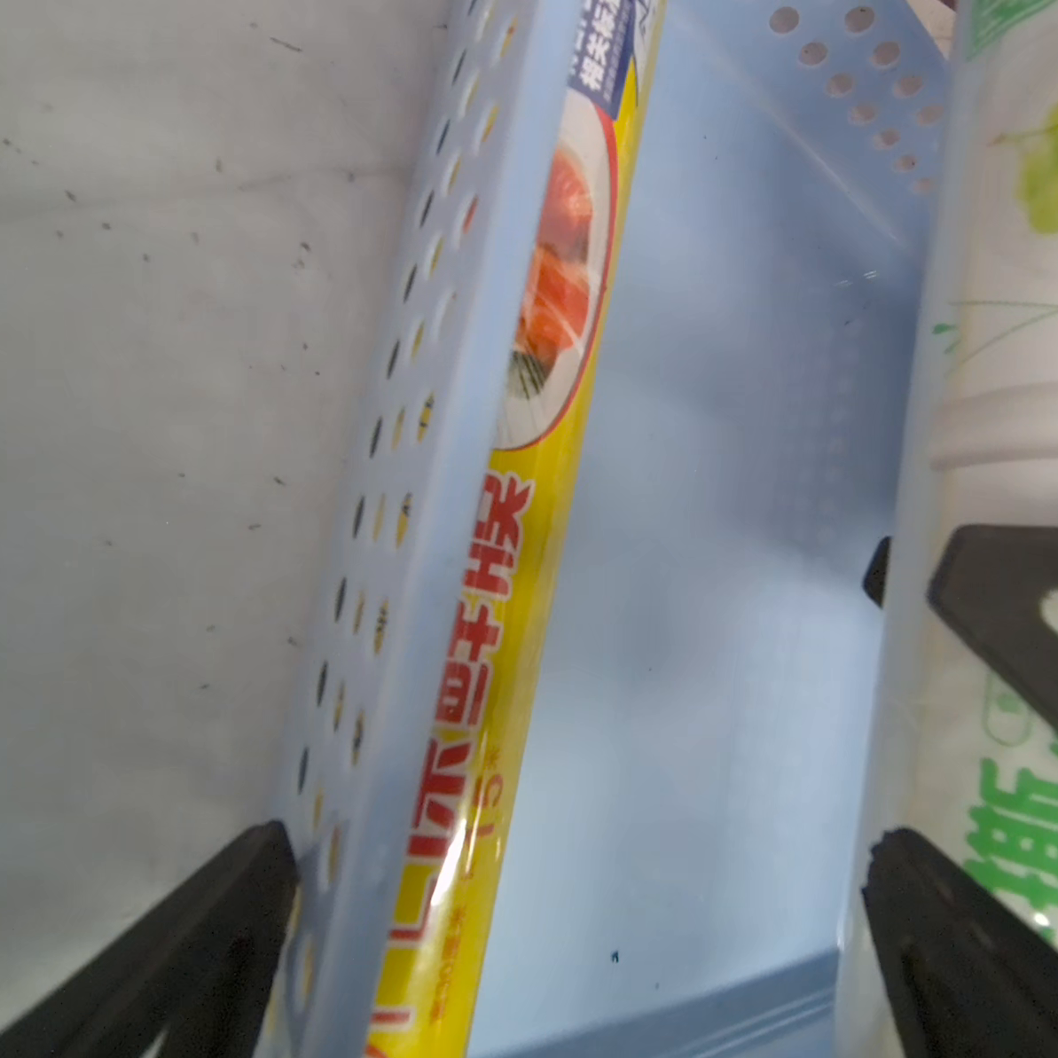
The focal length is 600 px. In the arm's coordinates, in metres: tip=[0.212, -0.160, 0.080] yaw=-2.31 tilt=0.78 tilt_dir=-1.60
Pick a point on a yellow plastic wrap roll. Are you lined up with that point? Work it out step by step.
Yellow plastic wrap roll: at (488, 663)
Going straight down, the gripper lands at: (506, 798)
Offset right in the picture ≈ -0.005 m
Offset up in the picture ≈ 0.026 m
Picture right, in the arm's axes = (cos(yaw), sin(yaw)) = (cos(-2.31), sin(-2.31)) = (-0.674, -0.739)
Picture up, in the arm's axes = (-sin(yaw), cos(yaw)) = (0.739, -0.674)
Move = offset right × picture right + offset up × picture up = -0.005 × (-0.674, -0.739) + 0.026 × (0.739, -0.674) = (0.023, -0.014) m
Target = tip + move = (0.212, -0.160) + (0.023, -0.014) = (0.235, -0.174) m
Length of the move = √(0.023² + (-0.014)²) = 0.027 m
Lined up (within 0.02 m)? 0.027 ≥ 0.02, so no
